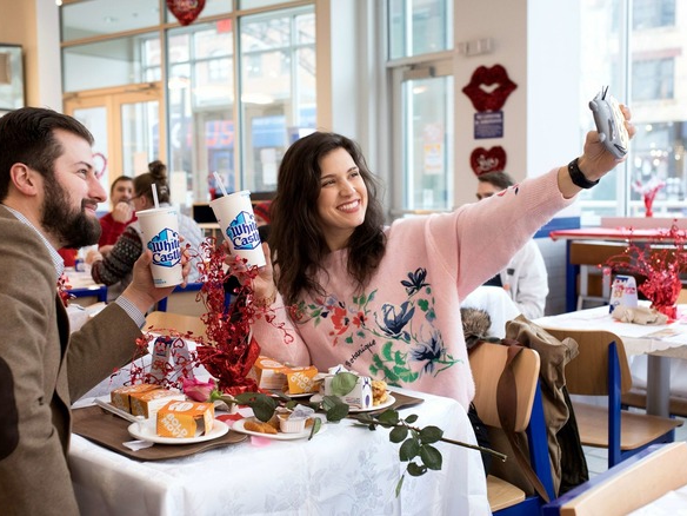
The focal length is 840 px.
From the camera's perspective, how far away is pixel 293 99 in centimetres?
925

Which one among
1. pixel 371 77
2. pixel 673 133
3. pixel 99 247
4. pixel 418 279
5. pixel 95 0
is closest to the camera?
pixel 418 279

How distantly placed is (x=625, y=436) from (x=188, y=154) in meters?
8.05

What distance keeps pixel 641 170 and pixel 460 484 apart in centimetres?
658

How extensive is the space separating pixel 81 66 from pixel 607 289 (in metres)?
7.86

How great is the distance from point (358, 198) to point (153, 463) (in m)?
1.06

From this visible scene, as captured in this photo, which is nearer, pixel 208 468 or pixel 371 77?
pixel 208 468

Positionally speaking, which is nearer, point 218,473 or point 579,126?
point 218,473

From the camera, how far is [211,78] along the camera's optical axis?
391 inches

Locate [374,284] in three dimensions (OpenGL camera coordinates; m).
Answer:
(0.08, -0.07, -2.17)

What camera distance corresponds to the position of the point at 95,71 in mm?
11034

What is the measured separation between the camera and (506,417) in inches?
87.9

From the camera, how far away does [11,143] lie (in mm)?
1533

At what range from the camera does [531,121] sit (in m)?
7.12

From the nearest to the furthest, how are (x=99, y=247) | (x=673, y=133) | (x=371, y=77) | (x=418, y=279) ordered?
(x=418, y=279) → (x=99, y=247) → (x=673, y=133) → (x=371, y=77)

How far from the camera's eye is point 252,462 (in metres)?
1.42

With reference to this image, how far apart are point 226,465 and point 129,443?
8.2 inches

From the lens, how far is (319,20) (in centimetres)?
859

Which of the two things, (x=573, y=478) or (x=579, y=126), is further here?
(x=579, y=126)

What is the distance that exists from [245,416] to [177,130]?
908 centimetres

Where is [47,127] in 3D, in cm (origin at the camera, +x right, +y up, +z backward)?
(-55, 24, -156)

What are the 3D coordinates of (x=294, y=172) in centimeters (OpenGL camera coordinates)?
(-14, 24, -232)

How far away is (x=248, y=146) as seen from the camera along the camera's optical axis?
380 inches
